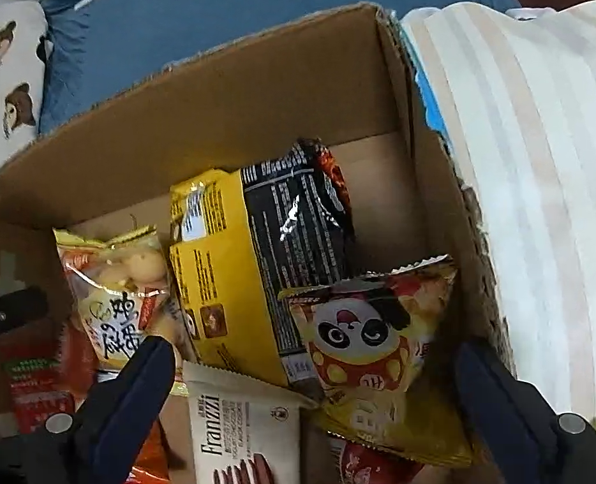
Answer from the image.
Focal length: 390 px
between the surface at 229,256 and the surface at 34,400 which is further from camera The surface at 34,400
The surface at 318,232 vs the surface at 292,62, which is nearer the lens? The surface at 292,62
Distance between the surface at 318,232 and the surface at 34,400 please 11.3 inches
